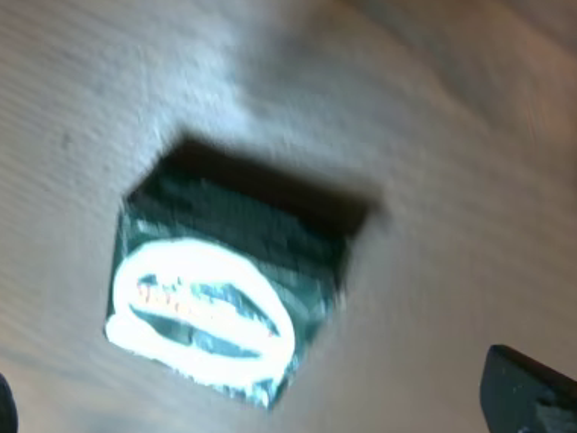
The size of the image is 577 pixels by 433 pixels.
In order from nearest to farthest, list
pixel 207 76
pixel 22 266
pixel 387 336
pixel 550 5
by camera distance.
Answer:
pixel 550 5, pixel 207 76, pixel 387 336, pixel 22 266

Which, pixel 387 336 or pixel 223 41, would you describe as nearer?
pixel 223 41

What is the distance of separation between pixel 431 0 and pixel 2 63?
118 mm

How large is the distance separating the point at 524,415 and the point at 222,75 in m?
0.097

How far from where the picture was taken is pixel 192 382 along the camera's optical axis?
202 millimetres

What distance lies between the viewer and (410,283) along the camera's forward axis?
150 mm

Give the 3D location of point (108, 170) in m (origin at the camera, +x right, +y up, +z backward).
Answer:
(-0.057, 0.014, -0.150)

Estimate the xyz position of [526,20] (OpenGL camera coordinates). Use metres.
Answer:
(0.048, 0.040, -0.107)

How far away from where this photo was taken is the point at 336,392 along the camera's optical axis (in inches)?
7.28

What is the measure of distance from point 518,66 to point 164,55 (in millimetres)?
83

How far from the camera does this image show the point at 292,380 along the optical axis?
18.7 centimetres

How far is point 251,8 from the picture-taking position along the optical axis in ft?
0.377

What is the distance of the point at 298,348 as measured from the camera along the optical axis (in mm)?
138

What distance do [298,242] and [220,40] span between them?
0.056 meters

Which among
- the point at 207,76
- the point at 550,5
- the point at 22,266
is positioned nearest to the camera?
the point at 550,5

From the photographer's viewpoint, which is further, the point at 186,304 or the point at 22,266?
the point at 22,266

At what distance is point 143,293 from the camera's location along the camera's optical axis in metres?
0.139

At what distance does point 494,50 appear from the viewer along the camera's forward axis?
0.364 feet

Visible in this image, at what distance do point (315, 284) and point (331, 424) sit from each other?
9.5cm

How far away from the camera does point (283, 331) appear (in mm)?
135

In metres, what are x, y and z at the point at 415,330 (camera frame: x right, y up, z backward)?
(0.039, -0.036, -0.160)

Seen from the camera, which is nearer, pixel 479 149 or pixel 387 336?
pixel 479 149
